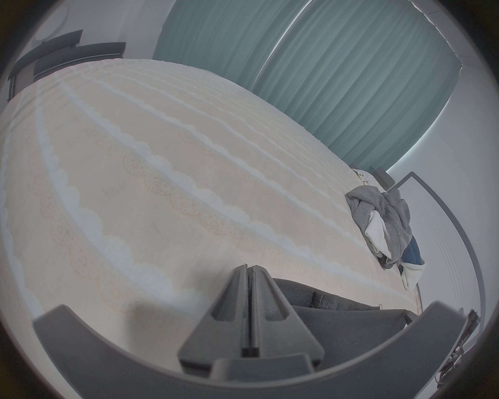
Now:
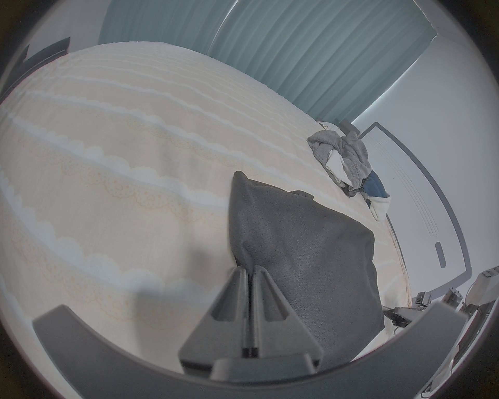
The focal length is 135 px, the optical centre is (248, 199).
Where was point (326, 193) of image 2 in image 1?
[363, 274]
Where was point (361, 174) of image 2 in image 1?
[403, 245]
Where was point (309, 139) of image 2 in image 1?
[347, 195]
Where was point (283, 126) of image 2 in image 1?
[321, 178]
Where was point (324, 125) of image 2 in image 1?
[359, 174]
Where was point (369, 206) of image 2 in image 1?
[401, 273]
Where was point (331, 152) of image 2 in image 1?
[372, 214]
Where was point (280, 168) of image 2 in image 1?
[315, 245]
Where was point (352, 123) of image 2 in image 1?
[387, 172]
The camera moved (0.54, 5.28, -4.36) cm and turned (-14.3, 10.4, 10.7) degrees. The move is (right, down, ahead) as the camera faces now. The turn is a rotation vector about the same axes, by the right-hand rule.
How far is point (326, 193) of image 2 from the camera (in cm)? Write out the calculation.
Match in image 1: (363, 274)
Lens distortion: too large to triangulate
Depth ≈ 25.7 cm
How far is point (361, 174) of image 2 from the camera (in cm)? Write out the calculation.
Match in image 1: (403, 245)
Lens distortion: too large to triangulate
Depth ≈ 29.8 cm
